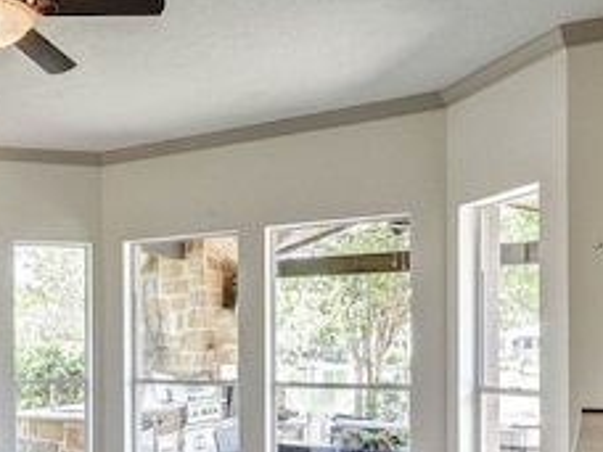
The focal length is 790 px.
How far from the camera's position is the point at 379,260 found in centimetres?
519

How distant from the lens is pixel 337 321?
5253mm

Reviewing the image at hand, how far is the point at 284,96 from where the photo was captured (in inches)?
193

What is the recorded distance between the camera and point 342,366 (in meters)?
5.19

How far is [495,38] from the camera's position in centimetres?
425

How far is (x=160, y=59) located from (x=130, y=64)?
0.53ft

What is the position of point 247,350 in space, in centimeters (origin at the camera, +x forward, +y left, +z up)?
(531, 37, -84)

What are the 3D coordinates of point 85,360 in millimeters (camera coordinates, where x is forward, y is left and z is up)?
(5534, 1559, -975)

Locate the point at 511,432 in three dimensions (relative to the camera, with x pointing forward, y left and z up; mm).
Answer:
(4569, -1106, -1141)

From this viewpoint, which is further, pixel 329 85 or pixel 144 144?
pixel 144 144

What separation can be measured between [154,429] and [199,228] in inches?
59.3

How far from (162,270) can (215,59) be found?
2.00 meters

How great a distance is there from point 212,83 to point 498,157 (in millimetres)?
1555

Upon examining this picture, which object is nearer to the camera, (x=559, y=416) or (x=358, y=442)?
(x=559, y=416)

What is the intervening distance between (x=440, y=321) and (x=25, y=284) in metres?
2.84

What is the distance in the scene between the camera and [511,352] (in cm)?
461

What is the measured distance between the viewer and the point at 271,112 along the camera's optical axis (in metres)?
5.20

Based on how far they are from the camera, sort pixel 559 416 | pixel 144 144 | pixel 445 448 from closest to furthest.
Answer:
pixel 559 416 < pixel 445 448 < pixel 144 144

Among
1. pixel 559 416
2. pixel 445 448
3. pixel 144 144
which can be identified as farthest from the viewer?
pixel 144 144

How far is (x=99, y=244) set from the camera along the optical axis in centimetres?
571

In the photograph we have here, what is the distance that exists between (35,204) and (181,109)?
54.9 inches

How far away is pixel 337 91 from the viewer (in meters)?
4.87
